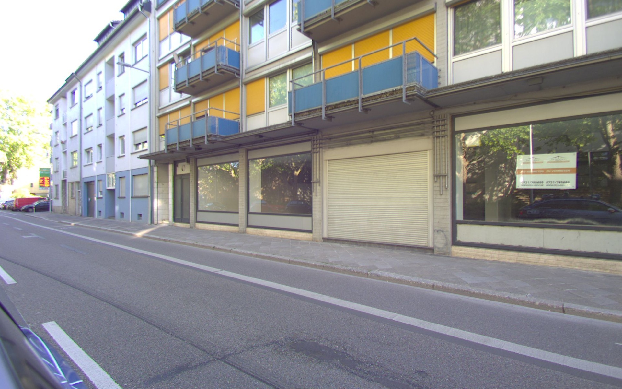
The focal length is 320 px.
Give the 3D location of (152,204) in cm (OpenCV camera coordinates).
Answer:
(-898, 64, 1883)

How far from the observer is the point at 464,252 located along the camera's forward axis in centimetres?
768

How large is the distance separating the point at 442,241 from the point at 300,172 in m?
14.3

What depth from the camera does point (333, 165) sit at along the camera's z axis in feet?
33.6

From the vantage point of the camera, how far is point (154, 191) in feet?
61.0

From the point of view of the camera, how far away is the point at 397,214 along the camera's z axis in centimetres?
879

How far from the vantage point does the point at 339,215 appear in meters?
10.1

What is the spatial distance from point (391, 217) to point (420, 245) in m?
1.07

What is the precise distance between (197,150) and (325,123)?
22.3 feet

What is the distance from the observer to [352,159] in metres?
9.76

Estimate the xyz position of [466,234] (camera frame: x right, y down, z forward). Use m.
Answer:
(3.79, 0.95, 7.63)

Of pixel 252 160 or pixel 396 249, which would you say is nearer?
pixel 396 249

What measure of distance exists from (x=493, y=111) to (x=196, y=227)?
43.0 feet

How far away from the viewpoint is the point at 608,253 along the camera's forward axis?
598 centimetres

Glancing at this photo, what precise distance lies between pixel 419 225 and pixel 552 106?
12.3ft

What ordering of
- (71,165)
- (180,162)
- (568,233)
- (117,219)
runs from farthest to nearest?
(71,165)
(117,219)
(180,162)
(568,233)

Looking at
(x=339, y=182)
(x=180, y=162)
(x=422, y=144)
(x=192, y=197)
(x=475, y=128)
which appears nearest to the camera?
(x=475, y=128)

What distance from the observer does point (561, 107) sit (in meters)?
6.46

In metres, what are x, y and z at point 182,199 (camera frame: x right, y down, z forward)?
(-6.37, 0.29, 16.63)

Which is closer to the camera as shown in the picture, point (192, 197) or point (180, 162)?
point (192, 197)

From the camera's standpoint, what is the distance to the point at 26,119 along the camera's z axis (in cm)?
7806

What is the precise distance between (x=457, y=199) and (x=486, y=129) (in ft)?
5.55

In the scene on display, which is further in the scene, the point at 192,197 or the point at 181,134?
the point at 192,197
